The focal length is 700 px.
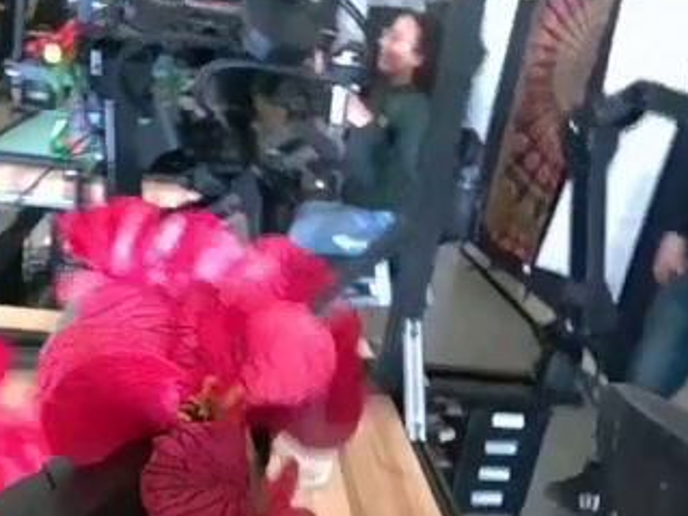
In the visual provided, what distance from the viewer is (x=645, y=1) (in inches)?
116.17

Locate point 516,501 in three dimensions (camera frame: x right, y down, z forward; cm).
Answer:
(24.8, 35.0, 98.1)

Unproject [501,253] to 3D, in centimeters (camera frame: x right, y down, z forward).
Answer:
(86.3, -2.1, 383.3)

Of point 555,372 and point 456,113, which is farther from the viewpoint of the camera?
point 555,372

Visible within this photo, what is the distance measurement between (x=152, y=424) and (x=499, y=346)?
3368 millimetres

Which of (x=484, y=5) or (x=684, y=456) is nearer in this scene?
(x=684, y=456)

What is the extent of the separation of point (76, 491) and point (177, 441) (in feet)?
0.059

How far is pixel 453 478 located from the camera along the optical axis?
3.118 feet

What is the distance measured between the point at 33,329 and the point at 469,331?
9.004 ft

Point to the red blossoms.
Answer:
[199, 355]

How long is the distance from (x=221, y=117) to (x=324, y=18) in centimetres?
11.5

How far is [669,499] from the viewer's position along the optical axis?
8.4 centimetres

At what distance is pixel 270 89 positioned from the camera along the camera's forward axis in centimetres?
55.3

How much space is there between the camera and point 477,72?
0.814m

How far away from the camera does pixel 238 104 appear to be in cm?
55.1

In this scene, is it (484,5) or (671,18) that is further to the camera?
(671,18)

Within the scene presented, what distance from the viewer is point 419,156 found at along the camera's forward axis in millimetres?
828

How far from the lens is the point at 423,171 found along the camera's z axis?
0.830 meters
